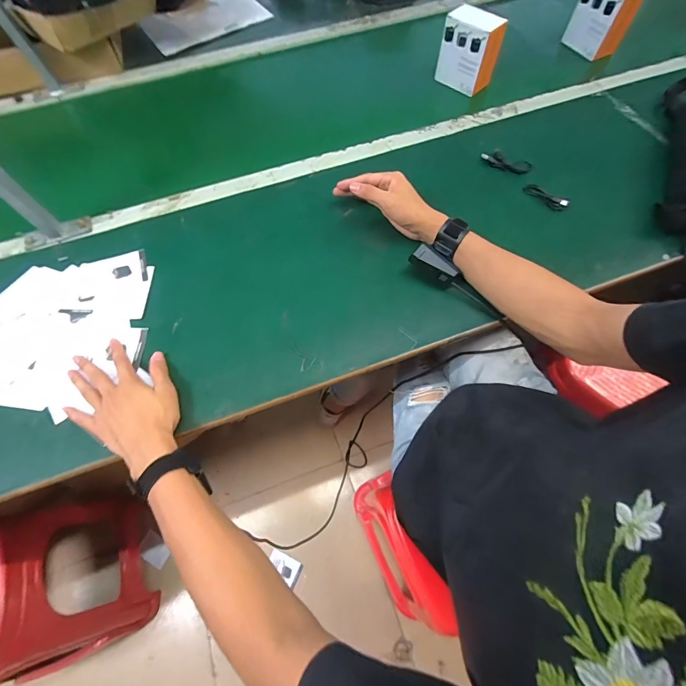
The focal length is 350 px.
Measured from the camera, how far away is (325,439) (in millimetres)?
1138

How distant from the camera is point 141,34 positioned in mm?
833

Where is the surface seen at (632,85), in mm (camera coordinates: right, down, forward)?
(567, -504, 683)

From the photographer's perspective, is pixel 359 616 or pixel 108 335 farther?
pixel 359 616

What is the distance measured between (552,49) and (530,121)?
0.979 feet

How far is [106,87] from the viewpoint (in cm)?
80.1

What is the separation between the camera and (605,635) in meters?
0.174

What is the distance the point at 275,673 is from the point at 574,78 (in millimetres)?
1116

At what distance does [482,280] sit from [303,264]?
282mm

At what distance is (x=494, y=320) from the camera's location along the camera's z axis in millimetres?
496

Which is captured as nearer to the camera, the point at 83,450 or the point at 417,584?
the point at 83,450

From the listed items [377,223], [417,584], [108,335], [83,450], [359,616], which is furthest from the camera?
[359,616]

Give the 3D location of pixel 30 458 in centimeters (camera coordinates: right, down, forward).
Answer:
(-39.2, 14.4, 43.8)

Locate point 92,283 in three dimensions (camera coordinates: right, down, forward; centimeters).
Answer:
(-38.7, -9.2, 53.9)

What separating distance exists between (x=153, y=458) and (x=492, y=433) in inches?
17.06

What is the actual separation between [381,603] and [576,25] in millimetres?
1453

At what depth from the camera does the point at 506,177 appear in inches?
23.67

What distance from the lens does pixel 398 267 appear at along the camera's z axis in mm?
548

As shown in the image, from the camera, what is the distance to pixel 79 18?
65.5 centimetres

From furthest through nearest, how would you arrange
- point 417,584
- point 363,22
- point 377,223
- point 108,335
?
point 363,22 > point 417,584 > point 377,223 > point 108,335

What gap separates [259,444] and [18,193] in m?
0.843

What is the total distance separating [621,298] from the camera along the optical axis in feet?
1.864

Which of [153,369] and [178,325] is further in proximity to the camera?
[178,325]
